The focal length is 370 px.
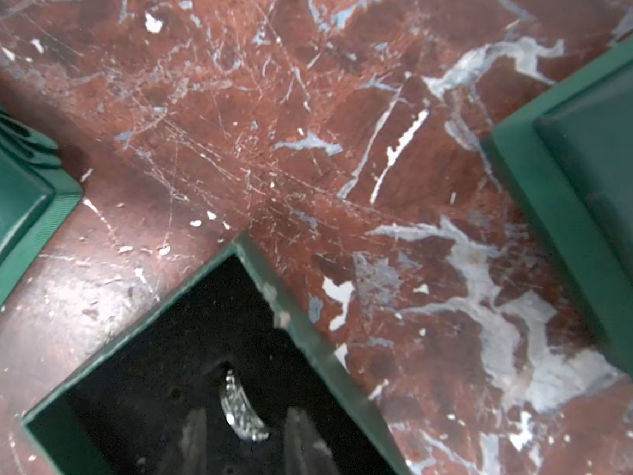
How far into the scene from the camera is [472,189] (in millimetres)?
134

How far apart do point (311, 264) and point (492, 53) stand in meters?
0.09

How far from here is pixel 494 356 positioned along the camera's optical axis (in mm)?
142

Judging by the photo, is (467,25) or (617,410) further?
(617,410)

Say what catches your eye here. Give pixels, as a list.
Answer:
- open box (127, 334)
- ring (239, 405)

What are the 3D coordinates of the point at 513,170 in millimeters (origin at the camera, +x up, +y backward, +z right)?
(18, -116, 53)

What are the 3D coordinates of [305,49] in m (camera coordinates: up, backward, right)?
(0.059, -0.121, -0.004)

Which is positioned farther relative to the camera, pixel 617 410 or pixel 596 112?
pixel 617 410

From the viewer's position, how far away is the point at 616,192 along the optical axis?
0.327ft

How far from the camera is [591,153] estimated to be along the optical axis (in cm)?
9.8

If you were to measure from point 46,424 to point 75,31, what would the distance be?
4.72 inches

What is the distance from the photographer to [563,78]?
0.436 ft

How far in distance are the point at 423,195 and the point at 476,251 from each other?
25mm

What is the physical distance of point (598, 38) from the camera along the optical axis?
0.13 metres

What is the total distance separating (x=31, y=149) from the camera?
3.98 inches

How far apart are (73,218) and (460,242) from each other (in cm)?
13.5

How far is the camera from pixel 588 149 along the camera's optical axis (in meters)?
0.10
